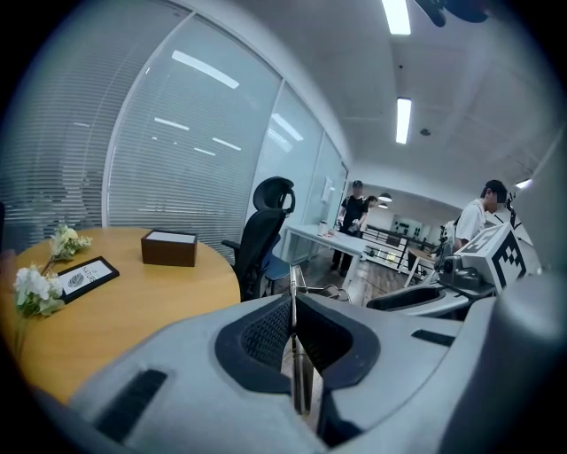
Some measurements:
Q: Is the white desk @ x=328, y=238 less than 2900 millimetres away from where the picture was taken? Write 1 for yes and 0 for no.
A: 1
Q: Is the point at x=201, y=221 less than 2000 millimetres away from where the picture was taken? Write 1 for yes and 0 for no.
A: 1
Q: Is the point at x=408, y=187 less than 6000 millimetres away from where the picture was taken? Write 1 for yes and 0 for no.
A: 1
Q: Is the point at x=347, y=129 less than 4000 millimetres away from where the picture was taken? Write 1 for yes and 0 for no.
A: 1
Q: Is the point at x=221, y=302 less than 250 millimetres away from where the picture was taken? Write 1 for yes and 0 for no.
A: 0
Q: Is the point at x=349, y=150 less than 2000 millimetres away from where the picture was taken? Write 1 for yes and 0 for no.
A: 0
